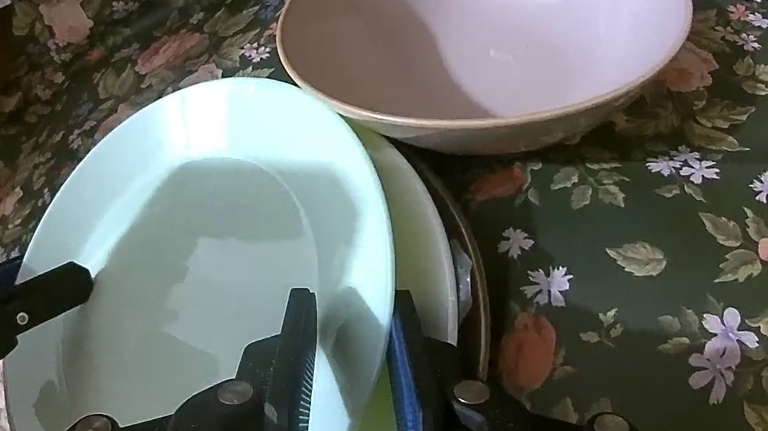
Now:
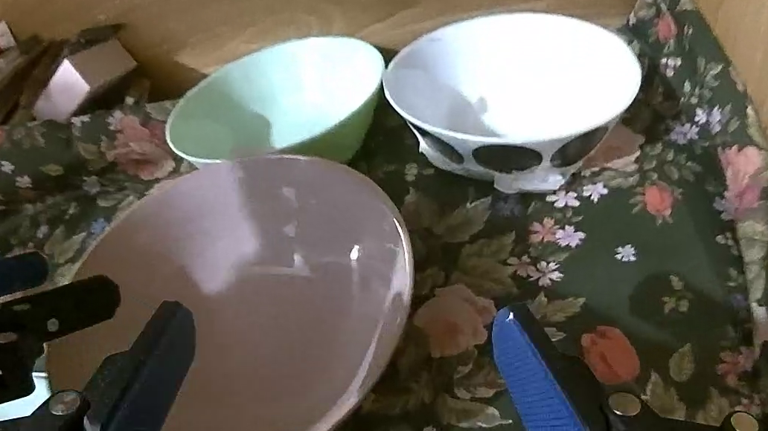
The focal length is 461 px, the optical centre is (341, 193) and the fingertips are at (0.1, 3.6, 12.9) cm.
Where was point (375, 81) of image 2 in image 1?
out of view
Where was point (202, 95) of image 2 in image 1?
out of view
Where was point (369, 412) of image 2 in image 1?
[624, 130]
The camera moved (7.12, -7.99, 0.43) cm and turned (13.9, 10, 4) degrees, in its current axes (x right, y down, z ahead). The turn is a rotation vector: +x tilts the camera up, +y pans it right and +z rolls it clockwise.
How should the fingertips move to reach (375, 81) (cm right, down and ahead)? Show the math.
Same point in image 1: out of view, so can't triangulate
Estimated depth ≈ 26.8 cm
Right of the camera ≈ 2.0 cm
Down from the camera ≈ -6.7 cm
From the fingertips = (right, down, depth) − fingertips = (2.0, -6.7, 26.8) − (0.1, 3.6, 12.9) = (1.9, -10.3, 13.9) cm
Would closing now pinch that exact spot? no
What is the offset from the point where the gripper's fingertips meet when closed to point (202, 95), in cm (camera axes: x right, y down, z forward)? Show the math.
Same point in image 1: out of view, so can't triangulate
Estimated depth ≈ 32.1 cm
Right of the camera ≈ -10.2 cm
Down from the camera ≈ -7.2 cm
From the fingertips = (right, down, depth) − fingertips = (-10.2, -7.2, 32.1) − (0.1, 3.6, 12.9) = (-10.3, -10.8, 19.2) cm
Would closing now pinch that exact spot? no
